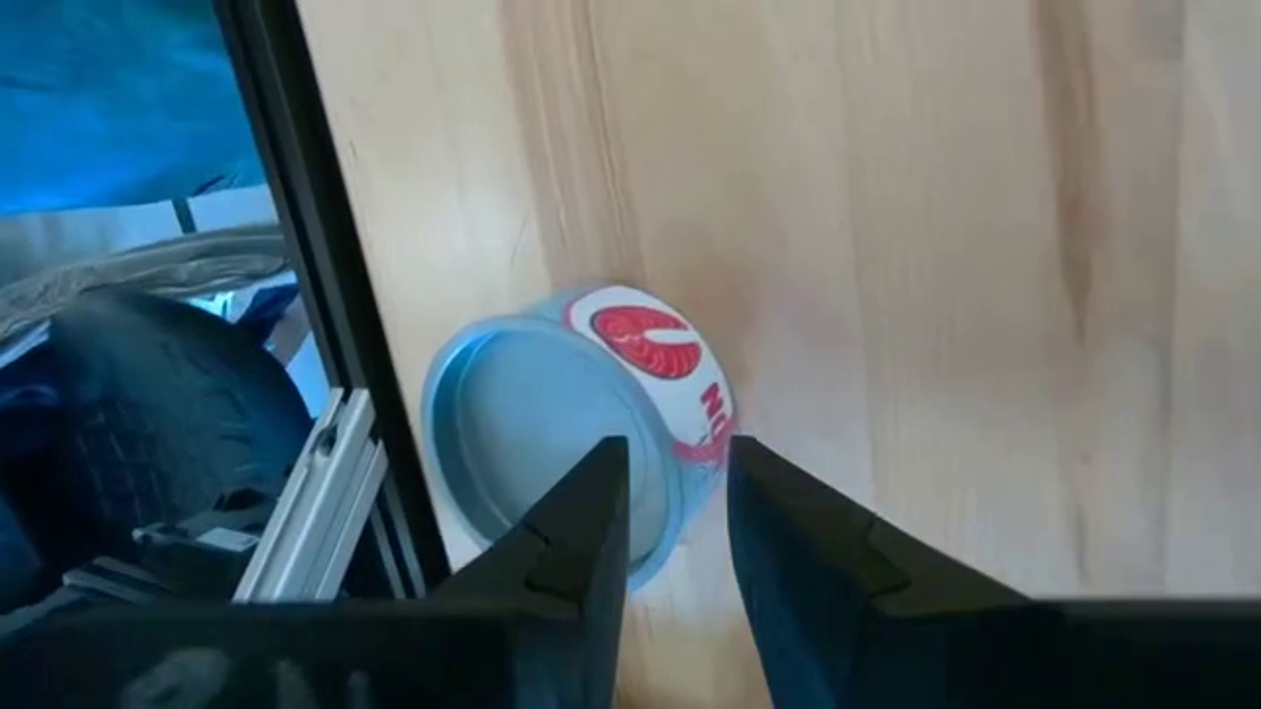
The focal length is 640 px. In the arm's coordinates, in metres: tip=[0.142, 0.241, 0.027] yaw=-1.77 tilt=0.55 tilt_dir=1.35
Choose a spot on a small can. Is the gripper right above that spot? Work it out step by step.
Small can: pixel (562, 375)
Where the gripper would land: (761, 392)
Gap right in the image ≈ -0.034 m
Gap up in the image ≈ 0.005 m
Image right, in the arm's axes = (cos(yaw), sin(yaw)) = (cos(-1.77), sin(-1.77)) = (-0.198, -0.980)
Image up, in the arm's axes = (-sin(yaw), cos(yaw)) = (0.980, -0.198)
Move = gap right · image right + gap up · image up = -0.034 · (-0.198, -0.980) + 0.005 · (0.980, -0.198) = (0.012, 0.032) m
Goal = tip + move = (0.142, 0.241) + (0.012, 0.032) = (0.154, 0.273) m
Distance to move = √(0.012² + 0.032²) = 0.034 m
Lined up (within 0.02 m)? 0.034 ≥ 0.02, so no
